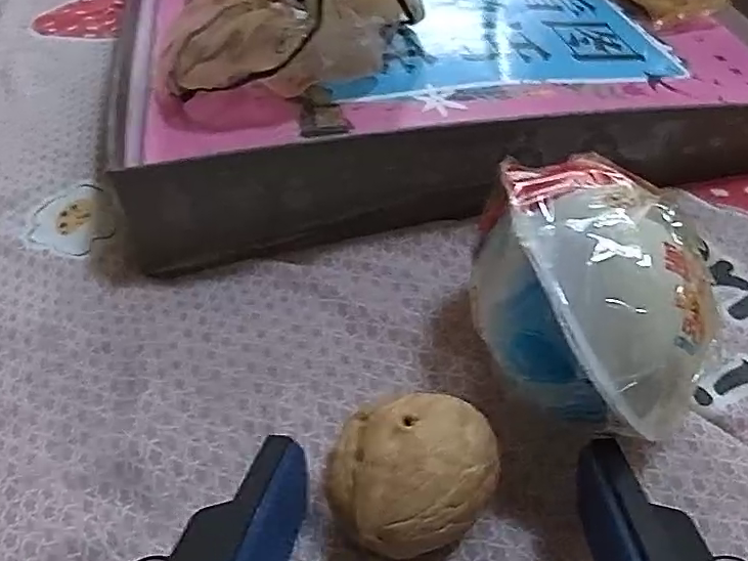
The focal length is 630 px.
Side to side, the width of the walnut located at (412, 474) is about 3.3 centimeters.
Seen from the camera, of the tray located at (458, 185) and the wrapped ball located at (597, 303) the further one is the tray.
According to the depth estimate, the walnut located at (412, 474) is 10.5 centimeters from the camera.
